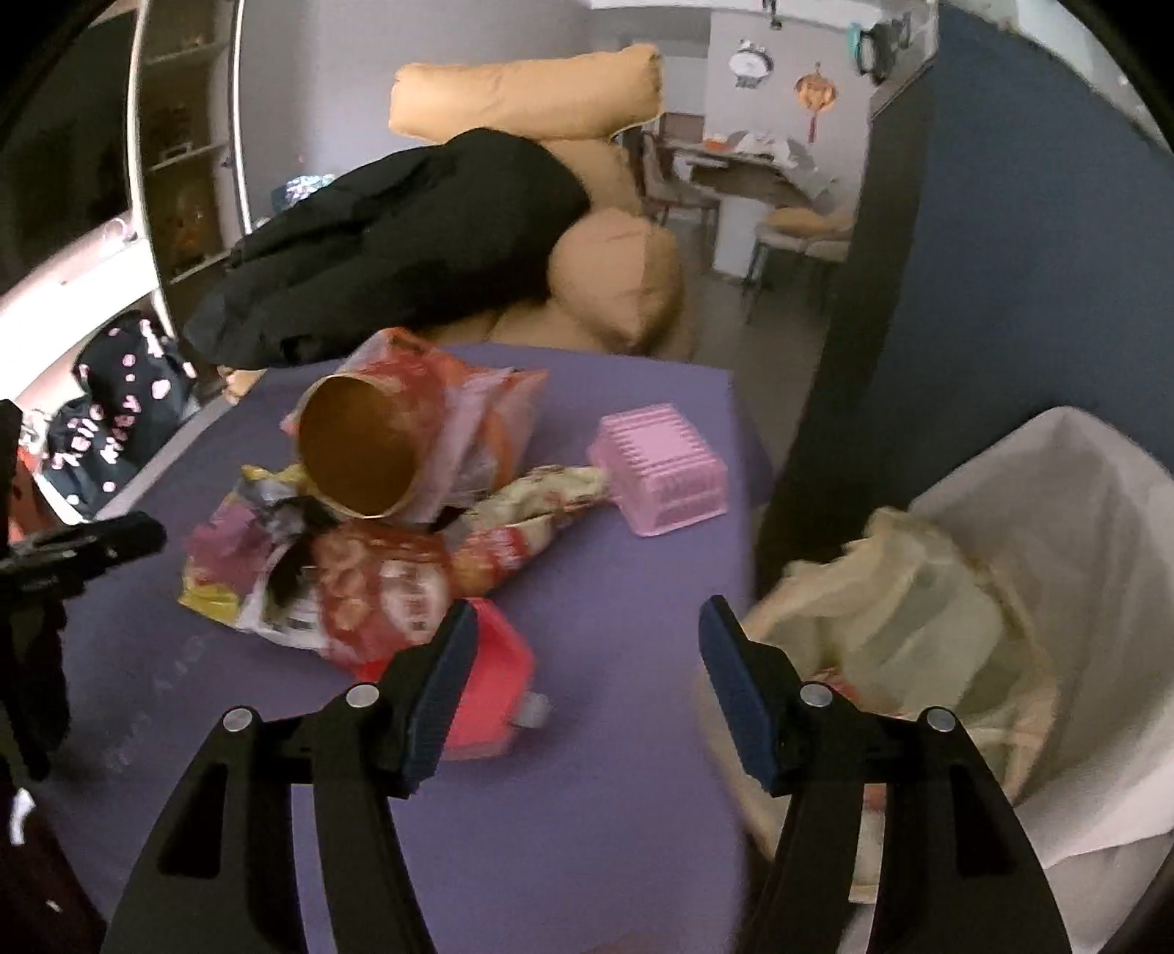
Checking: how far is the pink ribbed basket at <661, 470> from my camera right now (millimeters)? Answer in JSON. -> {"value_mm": 244}
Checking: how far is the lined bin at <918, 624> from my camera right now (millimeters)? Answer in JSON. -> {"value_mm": 224}
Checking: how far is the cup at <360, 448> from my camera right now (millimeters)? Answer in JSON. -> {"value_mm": 200}
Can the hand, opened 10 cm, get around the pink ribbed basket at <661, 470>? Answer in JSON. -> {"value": true}
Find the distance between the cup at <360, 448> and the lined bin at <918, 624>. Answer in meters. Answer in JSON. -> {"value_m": 0.338}
